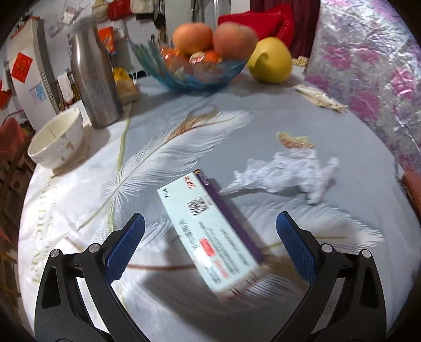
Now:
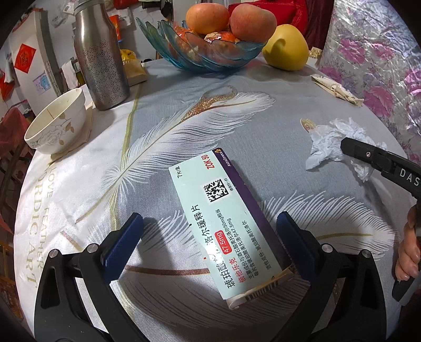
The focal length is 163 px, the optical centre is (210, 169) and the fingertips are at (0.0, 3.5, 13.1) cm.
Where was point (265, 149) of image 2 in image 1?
[240, 163]
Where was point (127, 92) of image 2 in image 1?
[120, 112]
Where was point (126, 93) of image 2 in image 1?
[119, 113]
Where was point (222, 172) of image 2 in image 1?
[201, 190]
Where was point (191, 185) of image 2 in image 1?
[177, 204]
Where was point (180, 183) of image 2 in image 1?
[168, 202]
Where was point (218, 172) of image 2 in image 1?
[198, 191]
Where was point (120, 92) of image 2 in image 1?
[114, 112]
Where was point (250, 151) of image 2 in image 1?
[227, 166]
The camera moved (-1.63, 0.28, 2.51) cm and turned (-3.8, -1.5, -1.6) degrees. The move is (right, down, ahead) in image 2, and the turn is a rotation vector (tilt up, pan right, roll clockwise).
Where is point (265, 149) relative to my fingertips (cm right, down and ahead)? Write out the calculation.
Match in image 1: (240, 163)
Lens distortion: too large to triangulate
Estimated depth ≈ 16.0 cm
Right of the camera ≈ 5.6 cm
Down from the camera ≈ -2.1 cm
Offset = (right, down, depth) - fingertips = (5.6, -2.1, 16.0) - (0.0, 3.5, 13.1) = (5.6, -5.6, 2.9) cm
Would closing now pinch that exact spot? no
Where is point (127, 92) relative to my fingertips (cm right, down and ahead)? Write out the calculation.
Match in image 1: (120, 112)
Lens distortion: too large to triangulate
Estimated depth ≈ 23.6 cm
Right of the camera ≈ -14.7 cm
Down from the camera ≈ -13.6 cm
Offset = (right, down, depth) - fingertips = (-14.7, -13.6, 23.6) - (0.0, 3.5, 13.1) = (-14.7, -17.1, 10.5) cm
Would closing now pinch that exact spot? no
